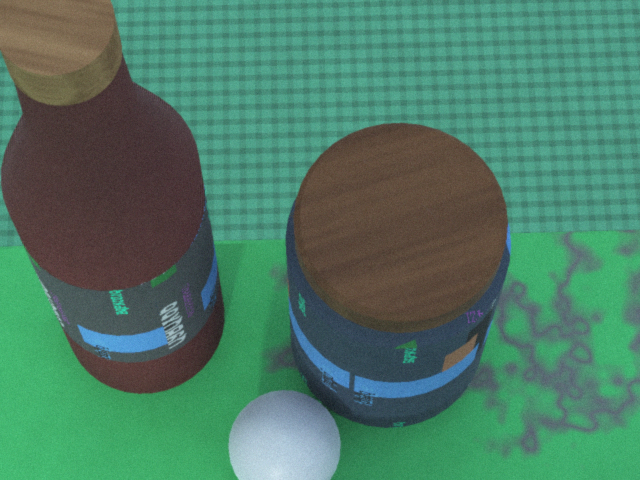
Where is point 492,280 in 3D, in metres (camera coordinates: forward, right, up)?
(0.515, 0.054, -0.013)

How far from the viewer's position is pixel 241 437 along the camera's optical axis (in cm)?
57.7

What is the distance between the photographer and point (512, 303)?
63.0cm

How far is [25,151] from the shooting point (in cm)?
46.7

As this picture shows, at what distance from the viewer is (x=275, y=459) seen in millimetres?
570

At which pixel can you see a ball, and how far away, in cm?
(284, 439), 57.0 cm

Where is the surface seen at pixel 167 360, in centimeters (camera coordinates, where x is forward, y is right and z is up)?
(58.6, -5.4, -4.3)

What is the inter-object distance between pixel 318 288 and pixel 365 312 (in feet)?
0.057

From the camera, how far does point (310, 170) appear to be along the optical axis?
0.518 metres

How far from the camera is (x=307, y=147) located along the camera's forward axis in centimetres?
151.9

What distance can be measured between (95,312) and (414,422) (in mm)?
136

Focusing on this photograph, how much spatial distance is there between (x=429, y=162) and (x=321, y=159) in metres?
0.034

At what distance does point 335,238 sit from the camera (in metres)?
0.508

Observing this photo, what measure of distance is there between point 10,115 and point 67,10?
1.141 metres

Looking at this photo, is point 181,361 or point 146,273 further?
point 181,361

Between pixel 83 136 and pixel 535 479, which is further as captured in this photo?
pixel 535 479

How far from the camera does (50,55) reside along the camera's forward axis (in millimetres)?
409

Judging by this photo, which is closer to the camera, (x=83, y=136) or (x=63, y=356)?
(x=83, y=136)
